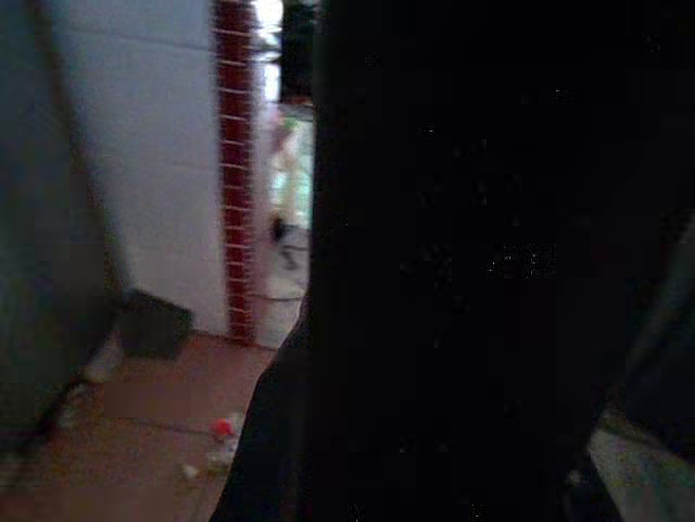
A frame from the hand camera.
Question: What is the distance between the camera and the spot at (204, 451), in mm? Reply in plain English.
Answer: Depth: 947 millimeters.

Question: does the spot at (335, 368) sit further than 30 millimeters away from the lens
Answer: Yes

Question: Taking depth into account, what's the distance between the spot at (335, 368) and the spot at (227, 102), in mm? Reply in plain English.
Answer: 858 millimeters

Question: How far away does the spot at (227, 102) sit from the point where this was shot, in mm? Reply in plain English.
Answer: 832 millimeters.

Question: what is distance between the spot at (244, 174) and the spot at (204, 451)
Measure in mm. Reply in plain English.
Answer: It comes to 596 millimeters.

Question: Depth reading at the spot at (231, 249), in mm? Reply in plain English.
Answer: The spot at (231, 249) sits about 1033 millimeters away.

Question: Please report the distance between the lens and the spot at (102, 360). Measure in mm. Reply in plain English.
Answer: Roughly 1063 millimeters.

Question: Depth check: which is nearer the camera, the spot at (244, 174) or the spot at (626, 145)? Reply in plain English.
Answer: Should be the spot at (626, 145).

